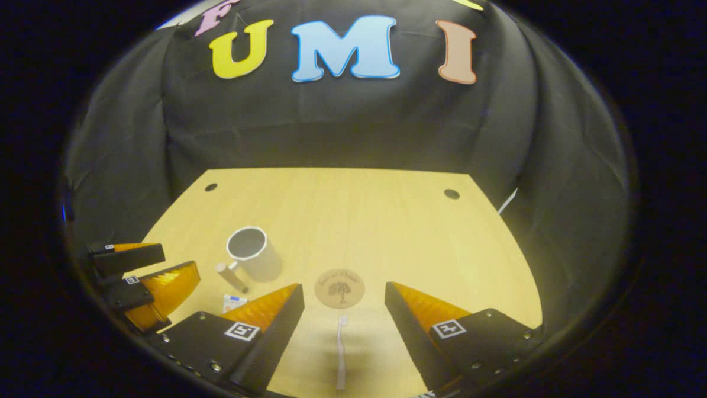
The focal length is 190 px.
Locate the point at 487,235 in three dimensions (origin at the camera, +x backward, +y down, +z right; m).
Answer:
(-0.408, 0.109, 0.358)

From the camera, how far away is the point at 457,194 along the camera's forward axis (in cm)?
56.5

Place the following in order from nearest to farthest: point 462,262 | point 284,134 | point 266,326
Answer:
point 266,326 → point 462,262 → point 284,134

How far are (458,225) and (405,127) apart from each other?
39.3cm

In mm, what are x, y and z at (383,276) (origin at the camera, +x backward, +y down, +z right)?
(-343, 174, 60)

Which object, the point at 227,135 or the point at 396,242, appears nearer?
the point at 396,242

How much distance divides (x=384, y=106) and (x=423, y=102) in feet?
0.44

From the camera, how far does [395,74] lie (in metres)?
0.46

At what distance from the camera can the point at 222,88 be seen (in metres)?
0.49

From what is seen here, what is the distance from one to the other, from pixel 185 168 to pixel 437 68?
1219 mm

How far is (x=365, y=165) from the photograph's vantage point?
2.306ft

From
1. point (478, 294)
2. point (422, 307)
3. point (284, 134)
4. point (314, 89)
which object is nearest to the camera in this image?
point (422, 307)

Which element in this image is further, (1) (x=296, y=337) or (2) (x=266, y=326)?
(1) (x=296, y=337)

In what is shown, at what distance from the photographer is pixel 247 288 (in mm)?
301

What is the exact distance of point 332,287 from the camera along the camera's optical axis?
1.051ft

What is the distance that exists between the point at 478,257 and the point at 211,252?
0.65 m

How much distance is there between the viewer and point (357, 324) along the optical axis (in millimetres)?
259

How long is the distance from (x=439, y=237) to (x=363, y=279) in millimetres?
219

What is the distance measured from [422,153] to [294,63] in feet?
1.92

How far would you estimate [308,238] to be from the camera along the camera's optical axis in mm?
426

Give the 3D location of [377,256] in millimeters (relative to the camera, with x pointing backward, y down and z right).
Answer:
(-386, 138, 51)

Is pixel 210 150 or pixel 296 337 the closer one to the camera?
pixel 296 337

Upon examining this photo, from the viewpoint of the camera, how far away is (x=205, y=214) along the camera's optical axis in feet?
1.58
